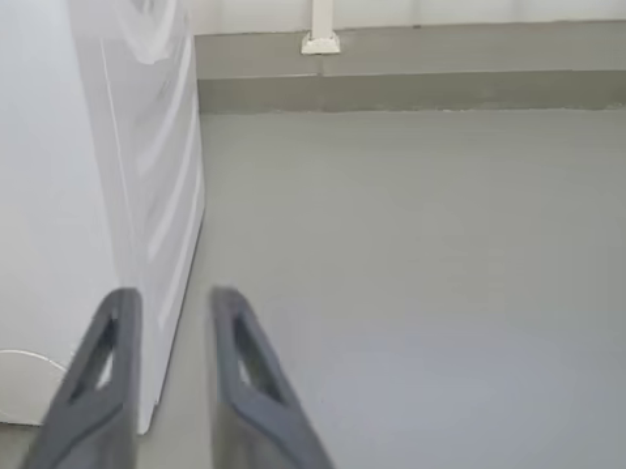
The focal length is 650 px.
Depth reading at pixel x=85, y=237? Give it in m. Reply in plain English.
0.433 m.
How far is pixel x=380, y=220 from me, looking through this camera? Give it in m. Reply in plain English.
Looks like 0.885 m.
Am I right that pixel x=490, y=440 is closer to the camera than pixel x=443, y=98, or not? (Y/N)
Y
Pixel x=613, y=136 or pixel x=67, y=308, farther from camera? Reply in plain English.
Farther: pixel x=613, y=136
